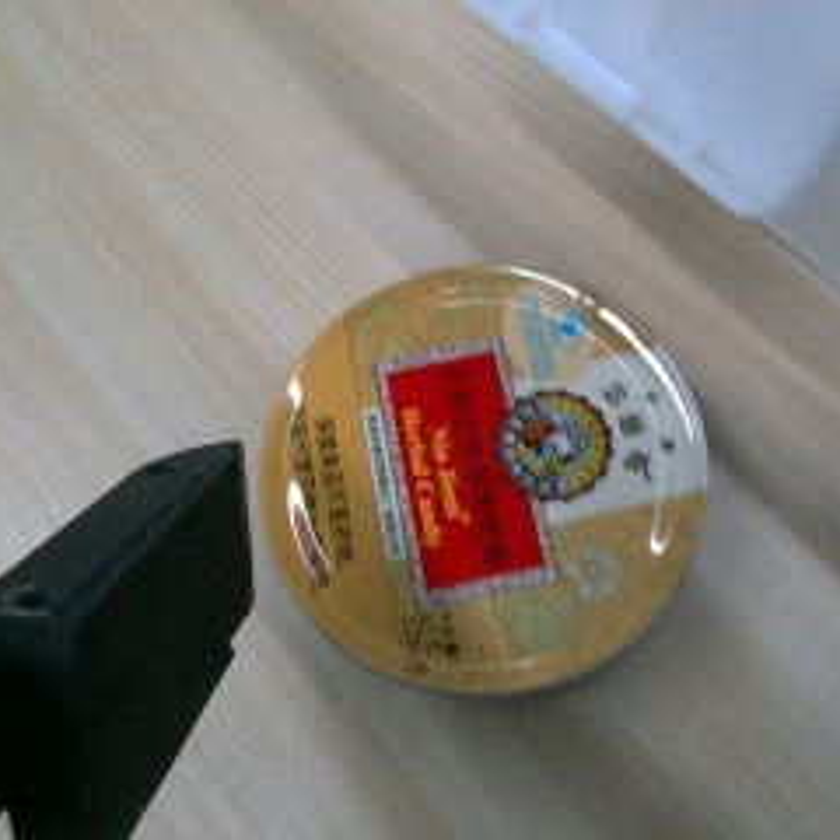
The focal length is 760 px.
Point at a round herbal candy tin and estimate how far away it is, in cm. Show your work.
Pixel: (484, 481)
Opposite edges: (264, 479), (705, 479)
Span in the image = 705 - 264 = 441 px
Real span: about 6.8 cm
Depth = focal length * real span / span in the image = 760 * 6.8 / 441 = 11.7 cm
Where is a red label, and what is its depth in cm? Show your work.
Pixel: (477, 537)
Opposite edges: (434, 361), (486, 579)
Span in the image = sqrt((486 - 434)^2 + (579 - 361)^2) = 224 px
Real span: about 3.6 cm
Depth = focal length * real span / span in the image = 760 * 3.6 / 224 = 12.2 cm
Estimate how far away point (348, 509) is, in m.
0.116
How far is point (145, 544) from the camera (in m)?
0.068
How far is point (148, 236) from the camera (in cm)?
16.2
